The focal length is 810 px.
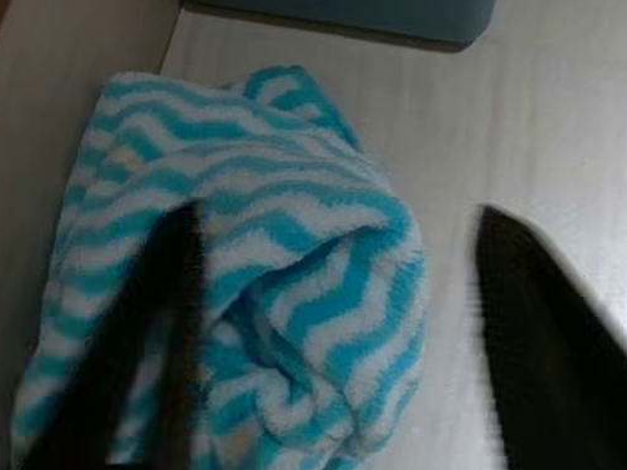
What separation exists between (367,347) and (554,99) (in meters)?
0.221

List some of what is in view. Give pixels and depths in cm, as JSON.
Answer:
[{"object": "cloth", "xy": [277, 297], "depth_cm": 25.8}]

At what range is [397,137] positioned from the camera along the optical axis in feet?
1.347

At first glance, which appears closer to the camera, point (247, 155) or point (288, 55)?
point (247, 155)

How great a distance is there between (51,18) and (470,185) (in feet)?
0.690

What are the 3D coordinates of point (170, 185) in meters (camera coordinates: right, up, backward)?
(-0.050, 0.017, -0.279)

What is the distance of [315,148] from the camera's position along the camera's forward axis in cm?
27.2

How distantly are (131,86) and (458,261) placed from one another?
17.1 cm

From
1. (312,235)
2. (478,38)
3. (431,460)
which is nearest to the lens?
(312,235)

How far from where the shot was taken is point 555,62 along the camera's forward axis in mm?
425

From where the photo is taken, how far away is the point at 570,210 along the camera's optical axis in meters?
0.395

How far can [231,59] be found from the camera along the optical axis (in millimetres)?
426

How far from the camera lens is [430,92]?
41.9cm

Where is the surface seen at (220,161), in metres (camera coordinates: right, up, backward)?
(-0.031, 0.024, -0.271)

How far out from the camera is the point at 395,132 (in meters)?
0.412

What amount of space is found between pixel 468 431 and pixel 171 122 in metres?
0.185

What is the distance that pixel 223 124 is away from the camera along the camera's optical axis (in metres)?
0.298
